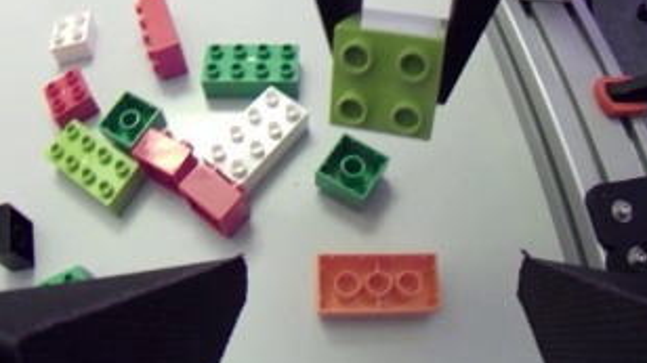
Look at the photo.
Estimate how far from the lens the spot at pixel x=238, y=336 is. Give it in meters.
0.246 meters
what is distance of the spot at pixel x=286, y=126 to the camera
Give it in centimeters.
28.0 centimeters
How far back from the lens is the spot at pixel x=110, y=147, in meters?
0.270 meters
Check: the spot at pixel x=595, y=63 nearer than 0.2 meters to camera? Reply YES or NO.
NO
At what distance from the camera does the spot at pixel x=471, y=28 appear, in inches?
5.4 inches
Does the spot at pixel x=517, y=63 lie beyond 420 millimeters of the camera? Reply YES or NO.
NO
